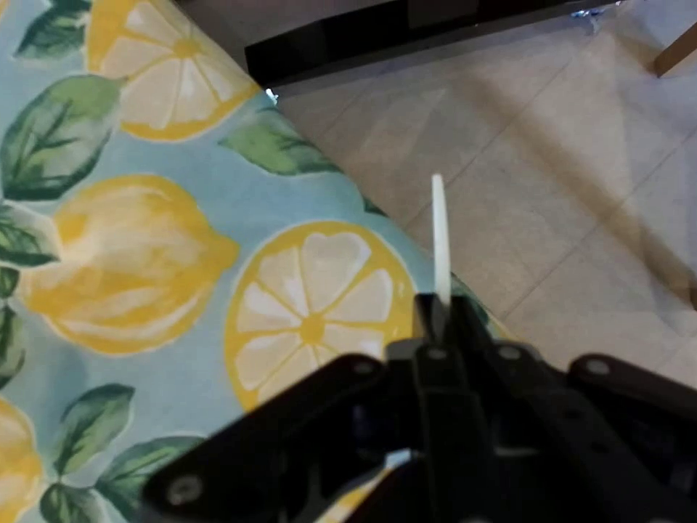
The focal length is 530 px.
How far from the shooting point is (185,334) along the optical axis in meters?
0.19

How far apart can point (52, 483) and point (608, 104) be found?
941 millimetres

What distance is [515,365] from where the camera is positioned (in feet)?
0.40

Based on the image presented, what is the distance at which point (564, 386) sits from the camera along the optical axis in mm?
110

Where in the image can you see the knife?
(441, 239)

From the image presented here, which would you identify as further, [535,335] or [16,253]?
[535,335]

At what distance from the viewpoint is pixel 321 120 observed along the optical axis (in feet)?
3.11

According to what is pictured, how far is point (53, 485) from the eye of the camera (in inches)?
7.87

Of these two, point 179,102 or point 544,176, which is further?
point 544,176

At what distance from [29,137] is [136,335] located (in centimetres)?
8.8

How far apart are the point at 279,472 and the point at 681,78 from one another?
40.01 inches

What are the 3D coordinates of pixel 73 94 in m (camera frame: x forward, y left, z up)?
(0.204, 0.105, 0.064)

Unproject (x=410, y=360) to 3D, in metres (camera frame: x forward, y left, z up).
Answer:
(0.131, -0.015, -0.024)

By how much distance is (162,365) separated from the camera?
0.20 m

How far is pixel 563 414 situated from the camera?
0.315 feet

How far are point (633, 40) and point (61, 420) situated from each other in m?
0.99

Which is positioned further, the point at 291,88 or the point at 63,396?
the point at 291,88

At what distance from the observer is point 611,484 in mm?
76
